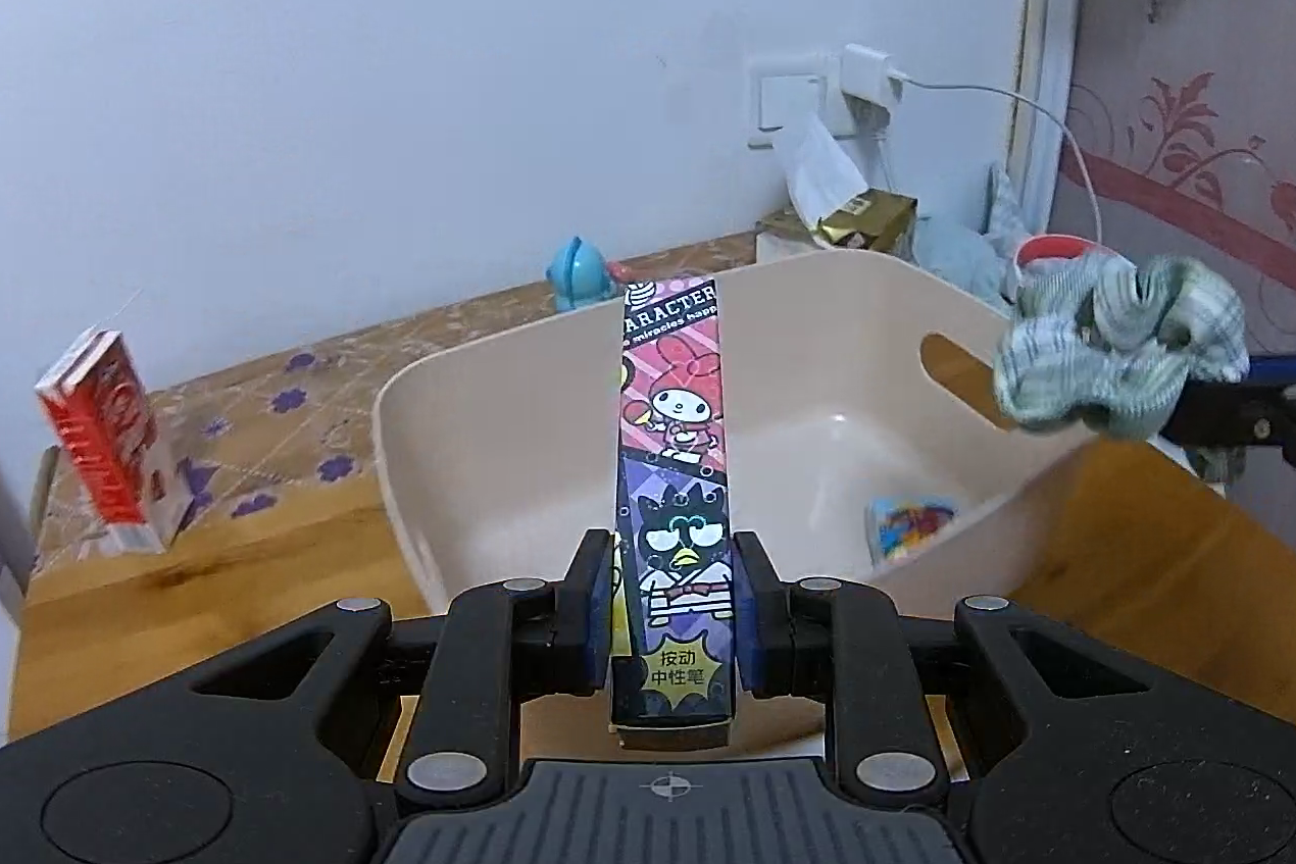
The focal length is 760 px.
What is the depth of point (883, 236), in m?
0.597
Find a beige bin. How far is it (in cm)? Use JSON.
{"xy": [496, 439], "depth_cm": 37.9}
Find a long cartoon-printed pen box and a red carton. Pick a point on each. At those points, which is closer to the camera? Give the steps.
Long cartoon-printed pen box: pixel (671, 591), depth ≈ 12.3 cm
Red carton: pixel (93, 397), depth ≈ 32.7 cm
Comparison: 12.3 < 32.7
Closer: long cartoon-printed pen box
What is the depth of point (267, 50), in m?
0.474
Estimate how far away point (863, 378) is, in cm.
46.2
